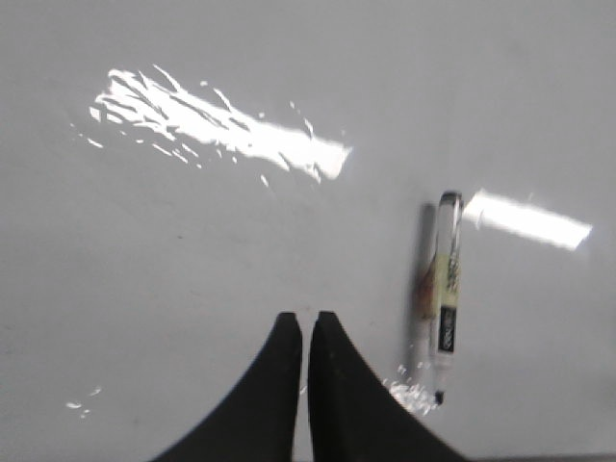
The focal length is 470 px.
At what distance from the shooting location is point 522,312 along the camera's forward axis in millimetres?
354

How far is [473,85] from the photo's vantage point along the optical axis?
35.8 centimetres

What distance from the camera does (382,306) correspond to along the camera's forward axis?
29.3cm

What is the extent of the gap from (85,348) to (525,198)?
1.045ft

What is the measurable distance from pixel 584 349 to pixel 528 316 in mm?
73

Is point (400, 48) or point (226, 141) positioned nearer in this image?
point (226, 141)

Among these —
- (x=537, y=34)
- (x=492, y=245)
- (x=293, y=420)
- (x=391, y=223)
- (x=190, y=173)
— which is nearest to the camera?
(x=293, y=420)

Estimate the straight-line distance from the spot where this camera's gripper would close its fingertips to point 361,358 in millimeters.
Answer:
30

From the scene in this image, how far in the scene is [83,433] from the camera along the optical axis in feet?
0.68

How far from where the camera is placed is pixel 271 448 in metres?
0.06

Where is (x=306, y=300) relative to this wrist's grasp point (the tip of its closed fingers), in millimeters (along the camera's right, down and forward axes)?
(-1, 17, 152)

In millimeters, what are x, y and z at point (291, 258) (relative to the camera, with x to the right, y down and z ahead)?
(-10, 26, 266)

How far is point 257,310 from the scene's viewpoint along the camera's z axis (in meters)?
0.25

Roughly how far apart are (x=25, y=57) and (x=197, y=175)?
0.09 m

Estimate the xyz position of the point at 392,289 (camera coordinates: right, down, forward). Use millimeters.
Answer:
(53, 49, 299)

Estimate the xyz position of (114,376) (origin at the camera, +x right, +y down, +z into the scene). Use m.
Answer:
(-0.088, 0.074, 0.216)

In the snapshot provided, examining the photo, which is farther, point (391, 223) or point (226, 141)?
point (391, 223)

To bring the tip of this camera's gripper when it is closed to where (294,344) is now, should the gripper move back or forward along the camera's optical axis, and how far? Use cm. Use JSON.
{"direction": "back", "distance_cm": 2.2}

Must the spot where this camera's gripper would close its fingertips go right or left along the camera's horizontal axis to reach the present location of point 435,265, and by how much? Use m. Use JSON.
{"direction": "right", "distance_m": 0.081}

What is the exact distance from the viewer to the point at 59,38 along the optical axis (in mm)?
215

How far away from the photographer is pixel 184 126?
241 mm

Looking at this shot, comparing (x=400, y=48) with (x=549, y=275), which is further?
(x=549, y=275)

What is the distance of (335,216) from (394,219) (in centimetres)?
4.5

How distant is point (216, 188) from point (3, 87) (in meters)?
0.10

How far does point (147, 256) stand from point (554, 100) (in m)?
0.36

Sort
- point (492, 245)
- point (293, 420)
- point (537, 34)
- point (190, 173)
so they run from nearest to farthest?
point (293, 420) < point (190, 173) < point (492, 245) < point (537, 34)

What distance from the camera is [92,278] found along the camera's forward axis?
215mm
